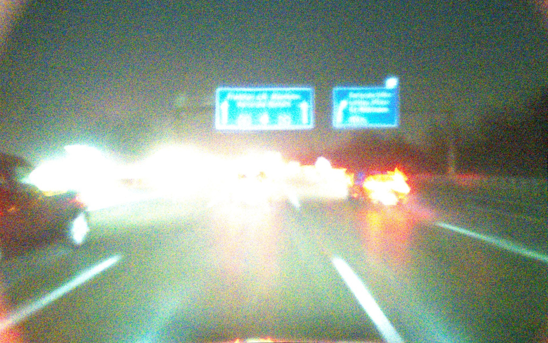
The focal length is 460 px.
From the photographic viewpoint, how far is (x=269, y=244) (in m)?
9.32

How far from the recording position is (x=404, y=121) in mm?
43677

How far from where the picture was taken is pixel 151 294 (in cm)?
565

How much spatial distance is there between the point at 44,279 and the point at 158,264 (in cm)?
165

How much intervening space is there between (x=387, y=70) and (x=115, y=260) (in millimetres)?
39872

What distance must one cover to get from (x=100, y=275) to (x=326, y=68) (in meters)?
38.8

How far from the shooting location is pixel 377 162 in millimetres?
44072

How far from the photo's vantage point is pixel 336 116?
43.8 metres

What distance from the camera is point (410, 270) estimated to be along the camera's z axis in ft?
23.4

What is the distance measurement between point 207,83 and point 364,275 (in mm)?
38455

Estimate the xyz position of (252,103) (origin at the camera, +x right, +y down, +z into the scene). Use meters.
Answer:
(-2.45, -5.86, 43.78)

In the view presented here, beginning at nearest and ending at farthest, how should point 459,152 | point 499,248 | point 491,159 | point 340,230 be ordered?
point 499,248
point 340,230
point 459,152
point 491,159

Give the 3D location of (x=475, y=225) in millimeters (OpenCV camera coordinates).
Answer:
(5613, 1544, 13124)

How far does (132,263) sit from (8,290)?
75.4 inches

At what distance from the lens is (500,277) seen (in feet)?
22.7

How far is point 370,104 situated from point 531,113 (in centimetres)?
1359

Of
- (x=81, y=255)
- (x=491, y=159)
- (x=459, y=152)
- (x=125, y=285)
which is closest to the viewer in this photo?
(x=125, y=285)

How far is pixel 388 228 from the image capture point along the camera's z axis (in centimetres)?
1210

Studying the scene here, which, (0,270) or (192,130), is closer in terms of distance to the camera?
(0,270)

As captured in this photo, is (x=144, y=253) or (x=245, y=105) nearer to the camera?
(x=144, y=253)

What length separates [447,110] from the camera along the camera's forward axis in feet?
145

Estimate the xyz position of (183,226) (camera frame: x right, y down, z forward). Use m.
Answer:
(-2.45, 1.43, 11.91)

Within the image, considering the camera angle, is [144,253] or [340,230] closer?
[144,253]
